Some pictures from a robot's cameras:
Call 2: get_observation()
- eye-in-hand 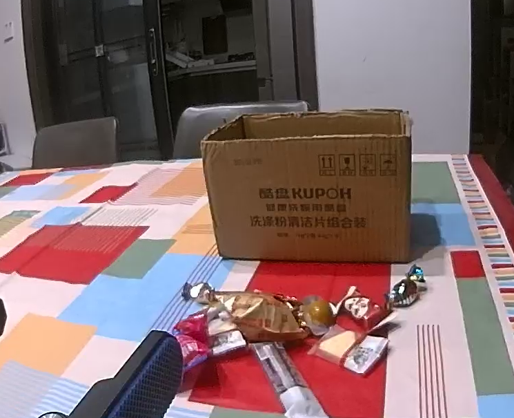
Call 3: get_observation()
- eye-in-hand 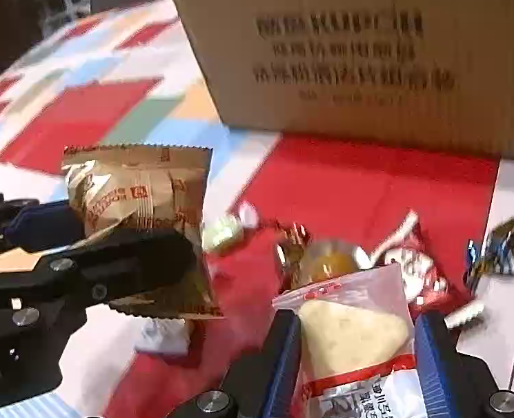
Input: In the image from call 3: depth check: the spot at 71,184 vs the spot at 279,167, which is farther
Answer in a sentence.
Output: Given the spot at 71,184 and the spot at 279,167, the farther one from the lens is the spot at 279,167.
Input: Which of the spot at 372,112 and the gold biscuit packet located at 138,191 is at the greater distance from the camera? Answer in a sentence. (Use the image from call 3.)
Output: Between the spot at 372,112 and the gold biscuit packet located at 138,191, the one lying at greater depth is the spot at 372,112.
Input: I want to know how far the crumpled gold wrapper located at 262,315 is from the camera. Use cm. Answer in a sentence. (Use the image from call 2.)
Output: The depth of the crumpled gold wrapper located at 262,315 is 36.5 cm.
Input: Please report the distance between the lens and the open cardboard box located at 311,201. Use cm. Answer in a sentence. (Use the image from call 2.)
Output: The depth of the open cardboard box located at 311,201 is 46.5 cm.
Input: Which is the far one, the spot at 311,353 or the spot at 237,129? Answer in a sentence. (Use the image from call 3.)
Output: Of the two, the spot at 311,353 and the spot at 237,129, the farther is the spot at 237,129.
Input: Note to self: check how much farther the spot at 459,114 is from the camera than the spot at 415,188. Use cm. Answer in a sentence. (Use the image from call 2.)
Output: Along the viewing axis, the spot at 459,114 lies beyond the spot at 415,188 by 79.0 cm.
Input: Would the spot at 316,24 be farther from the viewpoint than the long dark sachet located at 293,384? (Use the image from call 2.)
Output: yes
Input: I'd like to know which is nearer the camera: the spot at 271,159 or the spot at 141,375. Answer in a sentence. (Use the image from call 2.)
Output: Between the spot at 271,159 and the spot at 141,375, the lens is nearest to the spot at 141,375.
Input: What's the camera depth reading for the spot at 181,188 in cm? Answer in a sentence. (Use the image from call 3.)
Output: From the lens, the spot at 181,188 is about 16.1 cm away.
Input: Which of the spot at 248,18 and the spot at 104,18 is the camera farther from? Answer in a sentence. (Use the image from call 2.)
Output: Between the spot at 248,18 and the spot at 104,18, the object deeper in the scene is the spot at 248,18.
